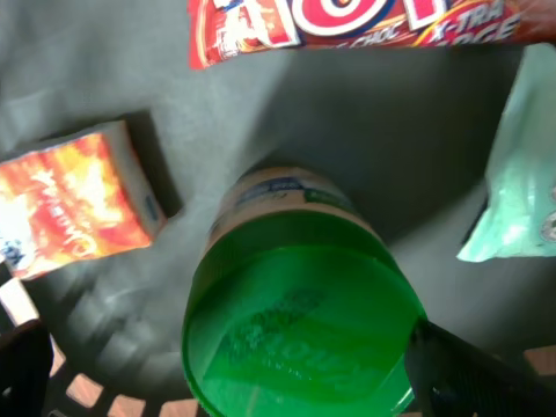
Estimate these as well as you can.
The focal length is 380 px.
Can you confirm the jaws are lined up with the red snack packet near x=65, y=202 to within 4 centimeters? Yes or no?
no
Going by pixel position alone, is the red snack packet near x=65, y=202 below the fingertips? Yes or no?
No.
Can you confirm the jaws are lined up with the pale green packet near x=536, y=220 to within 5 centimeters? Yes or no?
no
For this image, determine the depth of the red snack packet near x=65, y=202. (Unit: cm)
Along the camera's viewing axis, the red snack packet near x=65, y=202 is 15.4 centimeters out.
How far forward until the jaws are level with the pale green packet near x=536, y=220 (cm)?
In the gripper's forward direction, the gap from the tips to the pale green packet near x=536, y=220 measures 5.6 centimeters.
